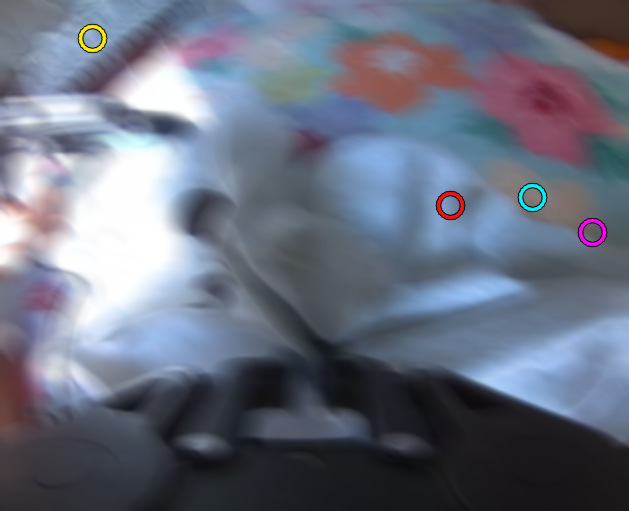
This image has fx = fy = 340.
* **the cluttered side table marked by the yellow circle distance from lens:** 82.2 cm
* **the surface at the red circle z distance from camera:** 18.8 cm
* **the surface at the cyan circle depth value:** 21.2 cm
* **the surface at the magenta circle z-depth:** 18.4 cm
